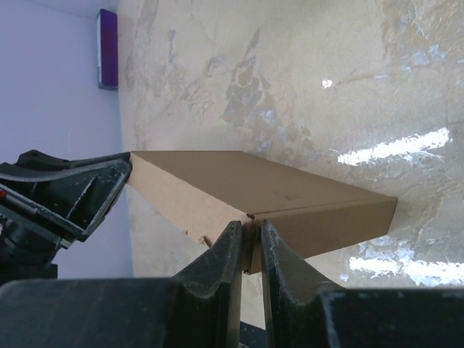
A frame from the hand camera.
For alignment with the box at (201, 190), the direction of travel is left.
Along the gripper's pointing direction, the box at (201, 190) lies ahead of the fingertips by 4.0 centimeters.
